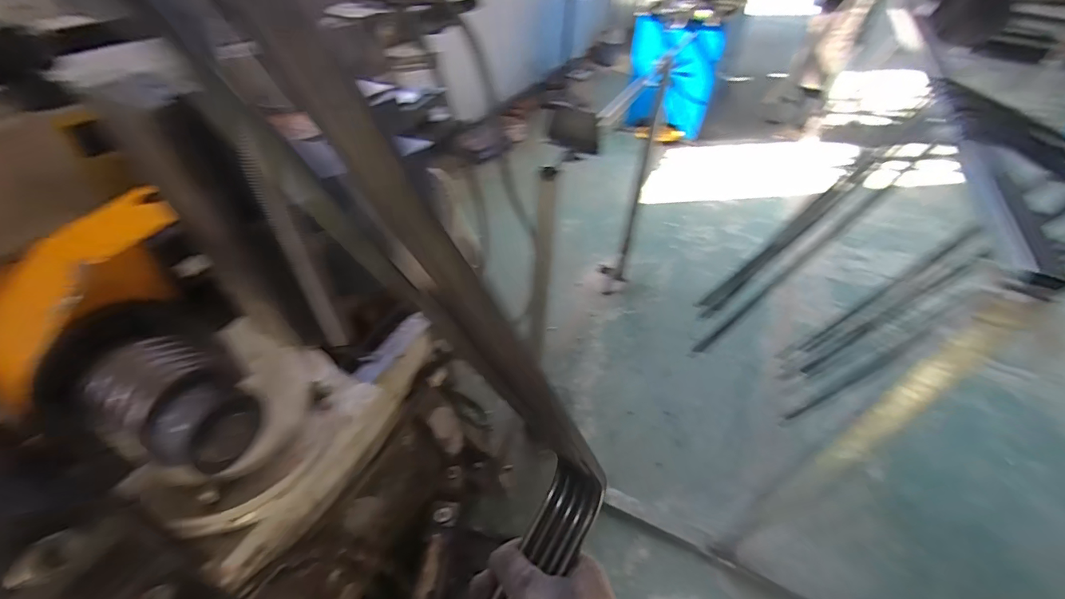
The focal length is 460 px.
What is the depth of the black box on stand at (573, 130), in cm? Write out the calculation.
Edges: (546, 130), (600, 130)
Physical size ≈ 12.2 cm
Size in pixels = 600 - 546 = 54 px
Depth = focal length × physical size / size in pixels = 460 × 12.2 / 54 = 103.9 cm
